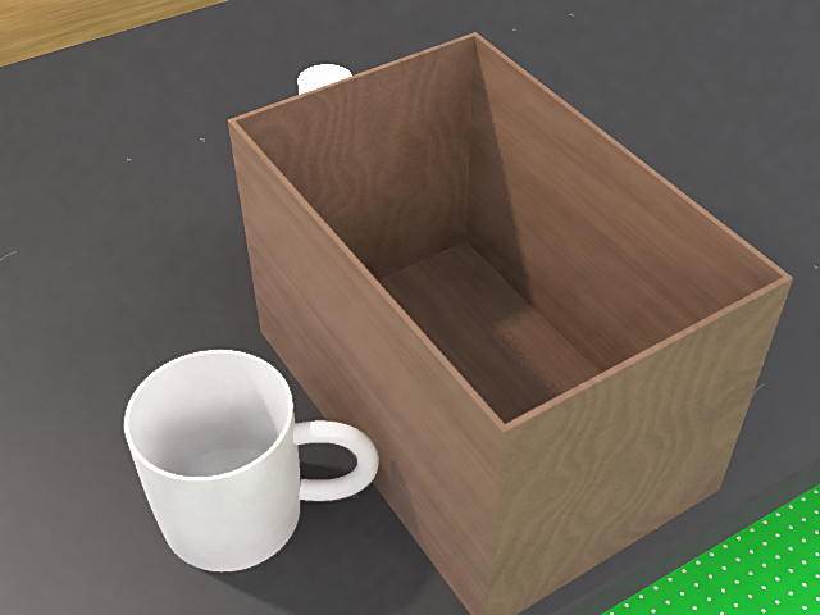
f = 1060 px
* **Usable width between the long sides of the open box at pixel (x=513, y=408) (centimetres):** 14.1
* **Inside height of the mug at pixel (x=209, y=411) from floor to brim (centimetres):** 7.1
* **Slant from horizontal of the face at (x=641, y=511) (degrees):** 90
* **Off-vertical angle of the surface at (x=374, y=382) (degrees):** 0
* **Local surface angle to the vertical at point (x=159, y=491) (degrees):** 1
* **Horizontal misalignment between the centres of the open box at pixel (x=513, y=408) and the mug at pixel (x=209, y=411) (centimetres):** 14.2
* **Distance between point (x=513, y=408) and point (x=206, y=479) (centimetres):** 19.0
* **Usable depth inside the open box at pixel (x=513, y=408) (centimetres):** 14.7
